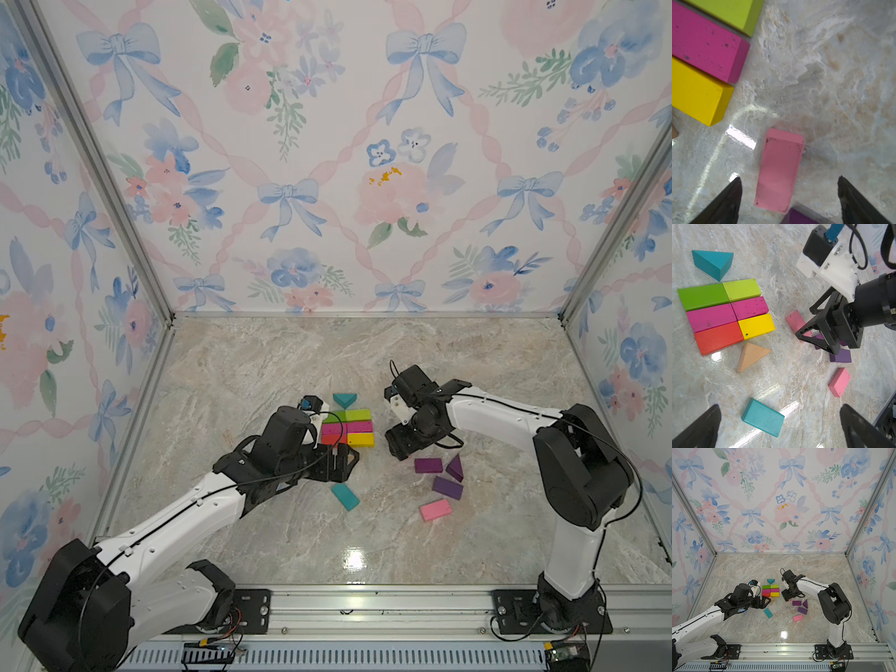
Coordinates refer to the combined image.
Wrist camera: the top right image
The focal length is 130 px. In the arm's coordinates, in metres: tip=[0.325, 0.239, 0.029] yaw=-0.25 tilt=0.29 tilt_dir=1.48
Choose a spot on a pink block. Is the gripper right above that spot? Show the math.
Pink block: at (779, 170)
Spot straight below the gripper: (792, 182)
Offset right in the picture ≈ -0.010 m
Offset up in the picture ≈ 0.009 m
Picture right, in the arm's axes = (cos(yaw), sin(yaw)) = (cos(-0.25), sin(-0.25)) = (0.969, -0.247)
Picture up, in the arm's axes = (-sin(yaw), cos(yaw)) = (0.247, 0.969)
Move = offset right × picture right + offset up × picture up = -0.010 × (0.969, -0.247) + 0.009 × (0.247, 0.969) = (-0.007, 0.011) m
New position = tip + move = (0.325, 0.239) + (-0.007, 0.011) = (0.318, 0.250) m
Distance to move = √((-0.007)² + 0.011²) = 0.013 m
Lined up (within 0.02 m)? 0.013 < 0.02, so yes
